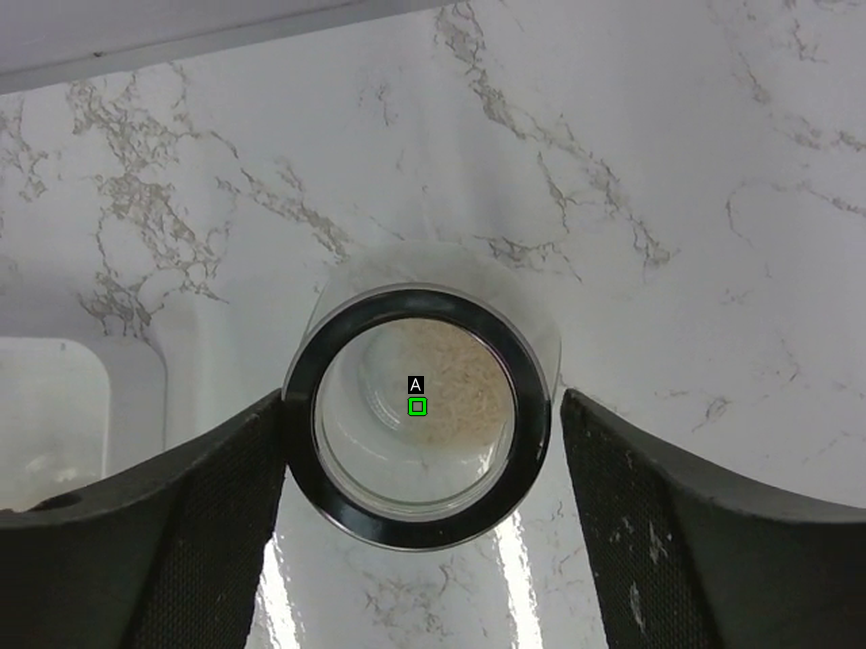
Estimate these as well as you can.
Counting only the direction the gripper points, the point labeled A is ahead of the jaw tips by 3.9 centimetres.
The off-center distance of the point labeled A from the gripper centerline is 0.3 centimetres left.
